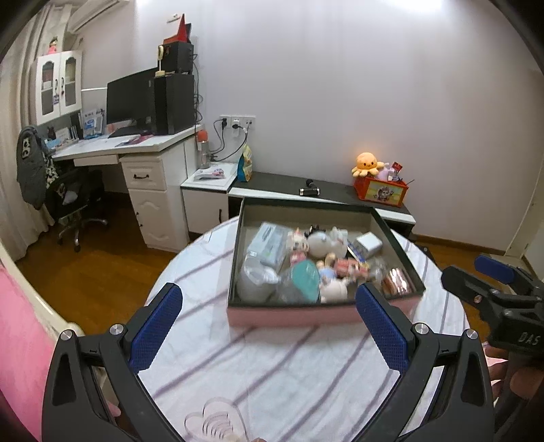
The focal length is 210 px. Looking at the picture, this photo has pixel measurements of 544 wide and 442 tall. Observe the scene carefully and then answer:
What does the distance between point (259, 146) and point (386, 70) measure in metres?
1.034

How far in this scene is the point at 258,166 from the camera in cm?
143.3

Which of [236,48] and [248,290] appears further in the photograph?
[236,48]

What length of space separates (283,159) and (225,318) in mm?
1270

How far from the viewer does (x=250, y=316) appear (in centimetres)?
23.0

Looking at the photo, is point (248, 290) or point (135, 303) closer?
point (248, 290)

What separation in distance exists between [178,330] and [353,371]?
0.745 feet

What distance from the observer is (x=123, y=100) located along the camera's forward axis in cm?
105.5

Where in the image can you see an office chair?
(74, 201)

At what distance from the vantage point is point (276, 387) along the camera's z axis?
0.591 ft

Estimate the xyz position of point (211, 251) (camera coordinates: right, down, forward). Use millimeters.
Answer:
(-96, 48, 354)

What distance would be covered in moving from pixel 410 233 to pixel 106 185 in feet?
9.093

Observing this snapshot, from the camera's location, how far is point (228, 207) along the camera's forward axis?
4.017 ft

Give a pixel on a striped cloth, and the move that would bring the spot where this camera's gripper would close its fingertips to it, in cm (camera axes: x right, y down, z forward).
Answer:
[272, 367], offset (0.6, 13.2, 7.2)

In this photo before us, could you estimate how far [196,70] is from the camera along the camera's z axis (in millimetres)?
1065

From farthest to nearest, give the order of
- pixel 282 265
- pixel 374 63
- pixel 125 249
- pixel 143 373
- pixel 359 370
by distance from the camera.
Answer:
1. pixel 125 249
2. pixel 374 63
3. pixel 282 265
4. pixel 359 370
5. pixel 143 373

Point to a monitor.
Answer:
(133, 99)

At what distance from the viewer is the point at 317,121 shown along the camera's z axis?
120.0 cm

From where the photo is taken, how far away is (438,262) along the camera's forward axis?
1.340 meters

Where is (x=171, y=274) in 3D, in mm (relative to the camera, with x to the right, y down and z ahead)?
(-152, 80, 303)

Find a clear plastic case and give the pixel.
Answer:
(268, 239)

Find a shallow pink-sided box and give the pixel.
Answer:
[306,314]
